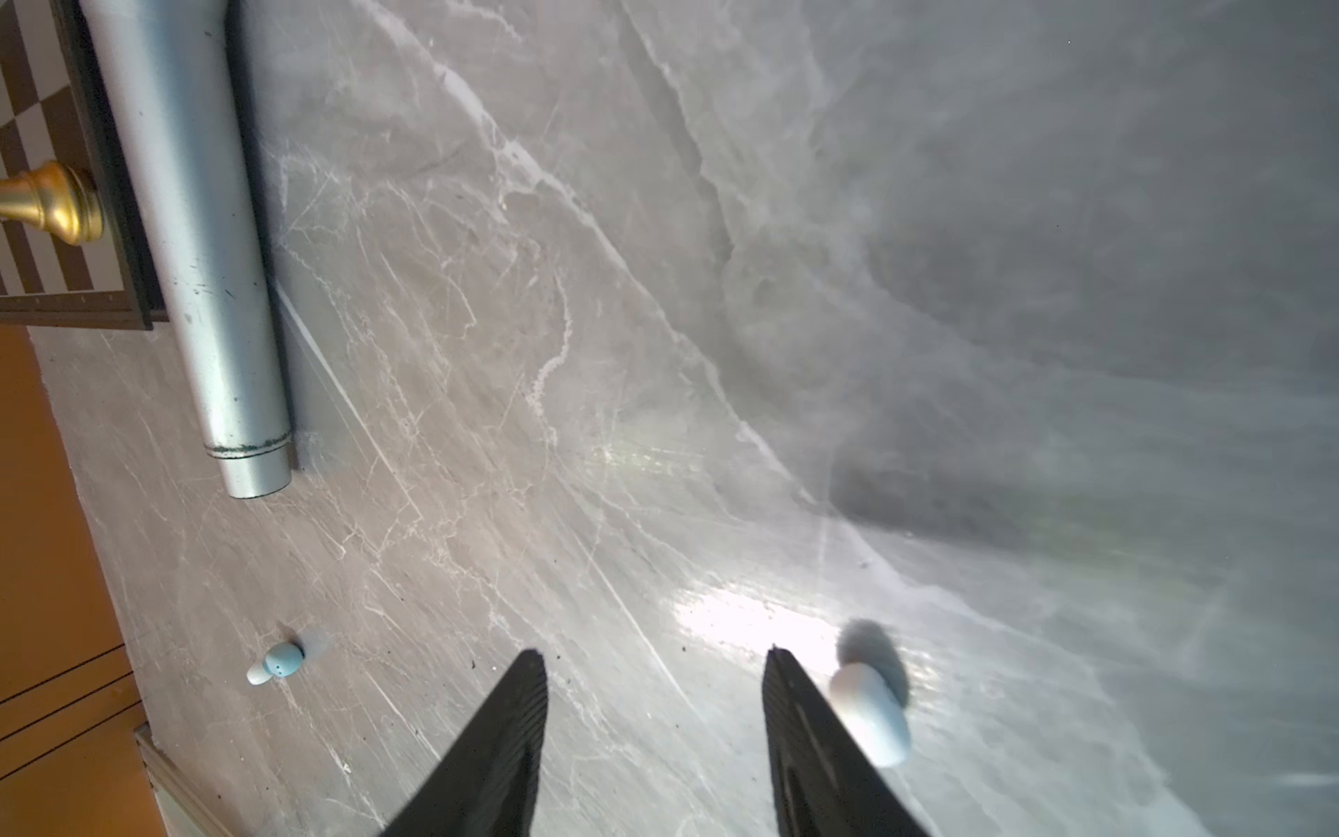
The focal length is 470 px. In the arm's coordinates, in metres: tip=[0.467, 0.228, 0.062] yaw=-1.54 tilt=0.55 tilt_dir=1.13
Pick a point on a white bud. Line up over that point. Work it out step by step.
White bud: pixel (869, 713)
Where the gripper would land: (723, 561)
Offset right in the picture: about 0.041 m
Offset up in the picture: about -0.023 m
Picture right, in the arm's axes = (cos(yaw), sin(yaw)) = (cos(-1.54), sin(-1.54)) = (0.031, -1.000)
Picture up, in the arm's axes = (-sin(yaw), cos(yaw)) = (1.000, 0.031)
Move = offset right * picture right + offset up * picture up = 0.041 * (0.031, -1.000) + (-0.023) * (1.000, 0.031) = (-0.022, -0.042) m
Target = tip + move = (0.467, 0.228) + (-0.022, -0.042) = (0.445, 0.186) m
Distance to move = sqrt((-0.022)^2 + (-0.042)^2) = 0.047 m
Lined up before the move (within 0.02 m)? 0.047 >= 0.02, so no
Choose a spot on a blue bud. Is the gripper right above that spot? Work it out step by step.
Blue bud: pixel (276, 663)
Where the gripper would land: (723, 561)
Offset right in the picture: about -0.257 m
Offset up in the picture: about -0.124 m
Picture right, in the arm's axes = (cos(yaw), sin(yaw)) = (cos(-1.54), sin(-1.54)) = (0.031, -1.000)
Picture up, in the arm's axes = (-sin(yaw), cos(yaw)) = (1.000, 0.031)
Move = offset right * picture right + offset up * picture up = -0.257 * (0.031, -1.000) + (-0.124) * (1.000, 0.031) = (-0.132, 0.253) m
Target = tip + move = (0.467, 0.228) + (-0.132, 0.253) = (0.335, 0.481) m
Distance to move = sqrt((-0.132)^2 + 0.253^2) = 0.285 m
Lined up (within 0.02 m)? 0.285 >= 0.02, so no
